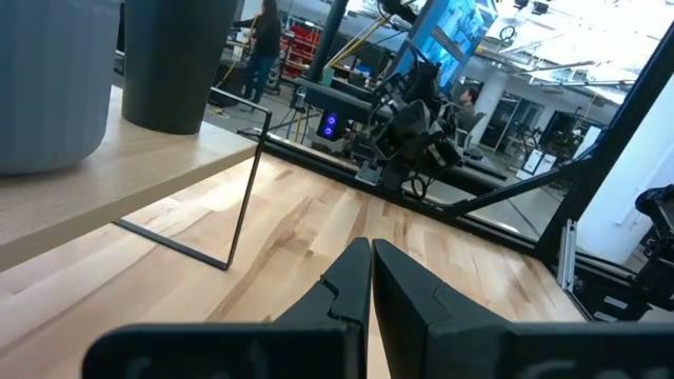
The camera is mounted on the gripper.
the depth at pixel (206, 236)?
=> 35.2cm
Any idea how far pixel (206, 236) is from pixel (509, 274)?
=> 48.7cm
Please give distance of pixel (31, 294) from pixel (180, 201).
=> 17.2cm
